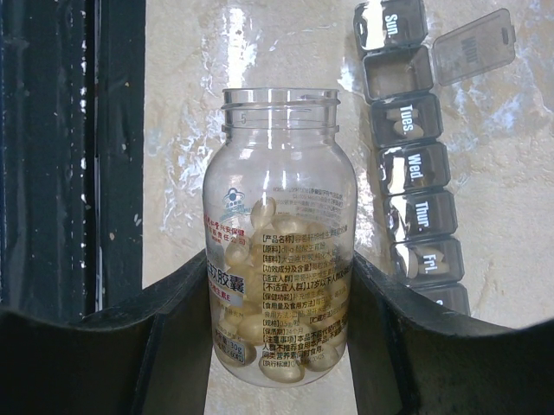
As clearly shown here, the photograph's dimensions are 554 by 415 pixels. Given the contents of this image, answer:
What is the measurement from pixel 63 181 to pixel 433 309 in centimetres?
24.9

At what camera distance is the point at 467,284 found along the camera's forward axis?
0.221m

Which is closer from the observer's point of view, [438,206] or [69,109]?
[438,206]

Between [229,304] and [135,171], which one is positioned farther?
[135,171]

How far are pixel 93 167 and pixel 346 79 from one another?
0.612ft

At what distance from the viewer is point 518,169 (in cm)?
21.5

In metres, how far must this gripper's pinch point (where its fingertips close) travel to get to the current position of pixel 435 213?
0.104

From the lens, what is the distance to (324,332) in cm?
10.7

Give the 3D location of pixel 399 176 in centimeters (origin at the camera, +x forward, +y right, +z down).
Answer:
(19.9, 6.8, -2.1)

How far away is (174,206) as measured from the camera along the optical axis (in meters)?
0.235

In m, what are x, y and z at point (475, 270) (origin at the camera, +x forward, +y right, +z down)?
(0.220, 0.125, 0.037)

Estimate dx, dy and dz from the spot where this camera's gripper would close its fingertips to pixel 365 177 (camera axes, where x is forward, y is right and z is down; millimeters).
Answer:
(73, 55, -41)

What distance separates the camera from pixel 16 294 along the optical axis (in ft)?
0.791

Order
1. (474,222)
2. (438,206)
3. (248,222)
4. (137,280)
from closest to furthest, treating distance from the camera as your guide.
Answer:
(248,222)
(438,206)
(474,222)
(137,280)

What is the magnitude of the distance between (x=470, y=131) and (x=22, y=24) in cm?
30.9

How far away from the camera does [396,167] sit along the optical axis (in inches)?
7.84

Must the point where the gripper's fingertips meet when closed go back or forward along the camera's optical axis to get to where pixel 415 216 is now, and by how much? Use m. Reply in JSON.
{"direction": "forward", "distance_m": 0.050}

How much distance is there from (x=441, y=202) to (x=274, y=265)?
5.52 inches

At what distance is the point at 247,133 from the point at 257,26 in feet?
0.544

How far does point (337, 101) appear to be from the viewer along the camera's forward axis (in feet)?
0.316

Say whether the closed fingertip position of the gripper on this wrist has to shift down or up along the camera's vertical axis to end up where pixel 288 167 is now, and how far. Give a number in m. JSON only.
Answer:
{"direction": "up", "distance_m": 0.030}

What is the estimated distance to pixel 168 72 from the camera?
23.0 cm

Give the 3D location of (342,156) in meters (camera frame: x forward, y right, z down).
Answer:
(0.103, 0.018, -0.017)

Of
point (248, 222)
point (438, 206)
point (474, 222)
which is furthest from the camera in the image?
point (474, 222)

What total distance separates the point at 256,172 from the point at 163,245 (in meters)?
0.166

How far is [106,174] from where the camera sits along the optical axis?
0.252 meters
